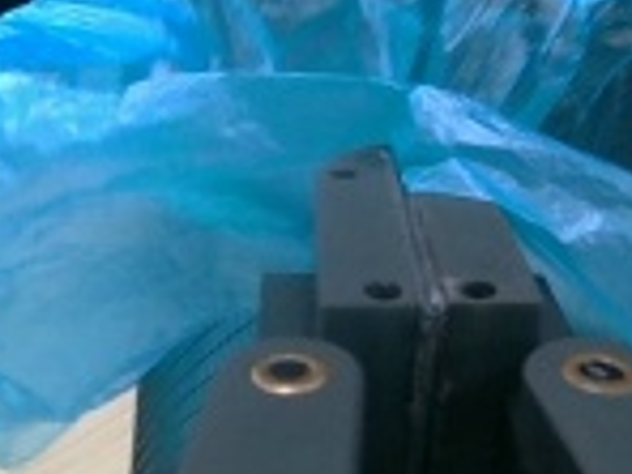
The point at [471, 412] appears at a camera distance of 87 millimetres.
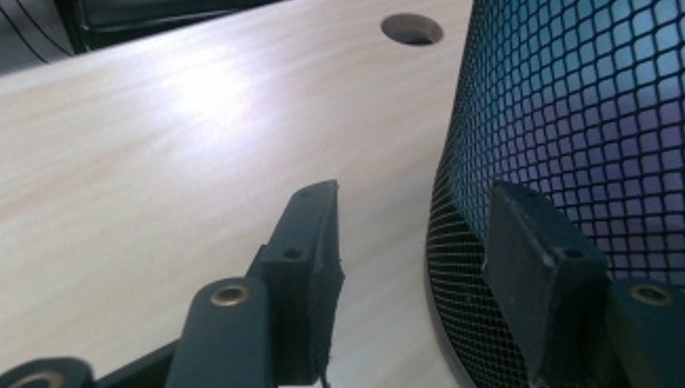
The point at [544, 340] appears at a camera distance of 73 millimetres.
